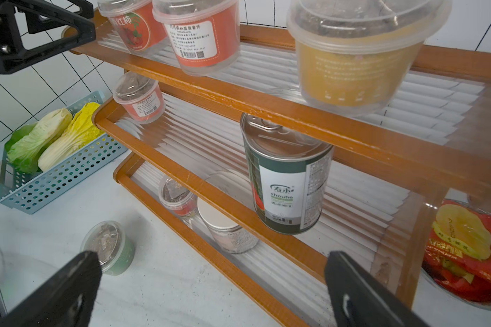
Q1. How far do the fingertips need to slide left or right to match up with the can seen at <234, 239>?
A: right: 1 in
B: left: 1 in
A1. A: right: 1 in

Q2. How far should I advance the hand so its fingertips are level with the can seen at <234, 239>?
A: 3 in
B: 7 in
A2. B: 7 in

